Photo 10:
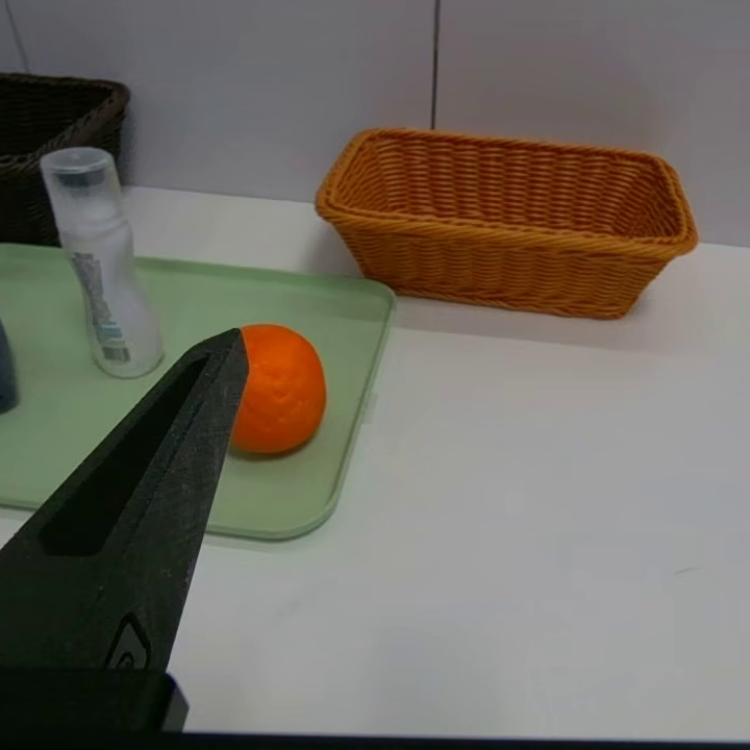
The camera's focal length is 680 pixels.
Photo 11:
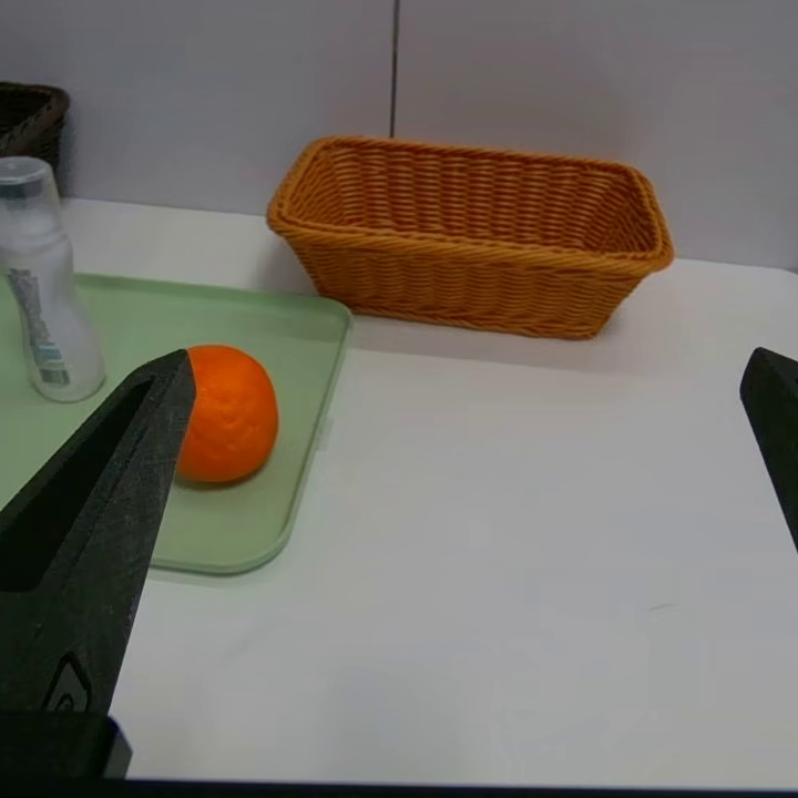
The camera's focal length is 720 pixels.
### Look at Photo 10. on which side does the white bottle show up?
left

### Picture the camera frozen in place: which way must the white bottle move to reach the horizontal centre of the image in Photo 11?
right

